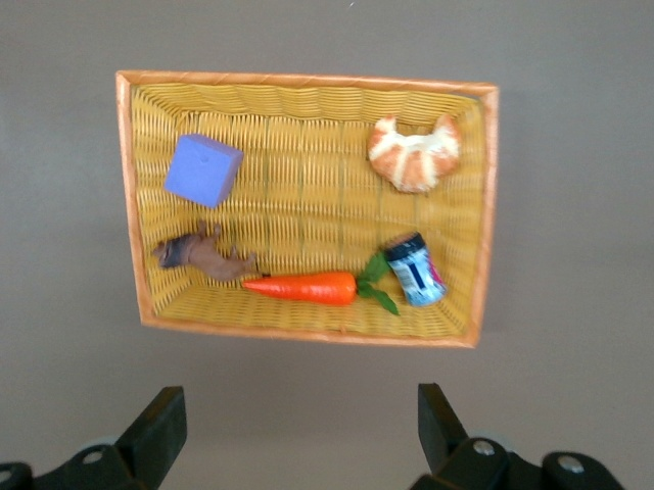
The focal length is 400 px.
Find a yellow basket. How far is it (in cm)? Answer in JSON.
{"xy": [484, 205], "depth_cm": 42.2}
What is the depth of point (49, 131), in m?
0.499
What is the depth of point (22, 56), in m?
0.484
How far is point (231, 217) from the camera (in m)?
0.499
